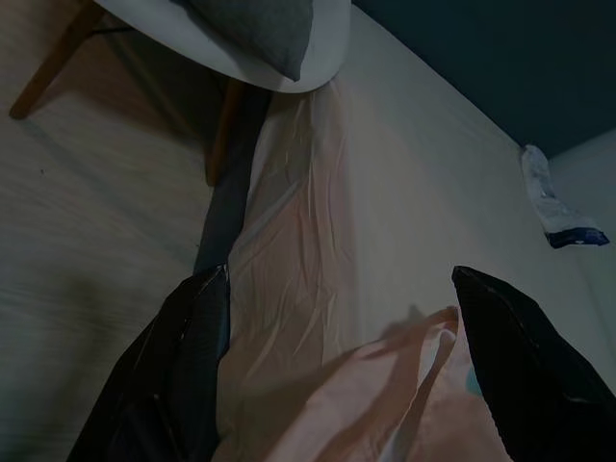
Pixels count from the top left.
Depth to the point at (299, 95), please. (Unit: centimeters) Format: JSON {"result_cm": 66.0}
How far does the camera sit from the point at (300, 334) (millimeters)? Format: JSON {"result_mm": 436}
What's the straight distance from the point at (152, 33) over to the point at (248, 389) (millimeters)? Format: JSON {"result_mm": 459}
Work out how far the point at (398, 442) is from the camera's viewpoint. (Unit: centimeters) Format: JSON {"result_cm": 35.1}
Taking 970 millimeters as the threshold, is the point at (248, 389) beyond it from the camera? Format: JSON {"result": false}
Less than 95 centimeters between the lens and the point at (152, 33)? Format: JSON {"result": true}
